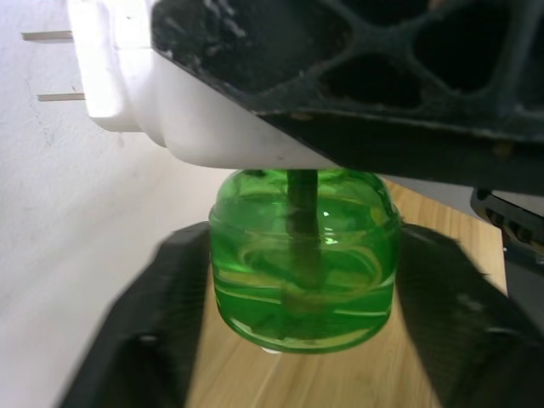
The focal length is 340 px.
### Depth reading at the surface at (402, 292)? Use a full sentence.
The distance between the camera and the surface at (402, 292) comes out to 8.1 centimeters.

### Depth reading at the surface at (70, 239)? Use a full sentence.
The distance between the camera and the surface at (70, 239) comes out to 22.5 centimeters.

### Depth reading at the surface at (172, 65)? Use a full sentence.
The distance between the camera and the surface at (172, 65) comes out to 5.2 centimeters.

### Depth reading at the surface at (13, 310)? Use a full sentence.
The distance between the camera and the surface at (13, 310) comes out to 21.1 centimeters.

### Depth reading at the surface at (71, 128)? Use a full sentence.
The distance between the camera and the surface at (71, 128) comes out to 19.5 centimeters.

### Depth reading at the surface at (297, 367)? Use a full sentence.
The distance between the camera and the surface at (297, 367) comes out to 26.1 centimeters.

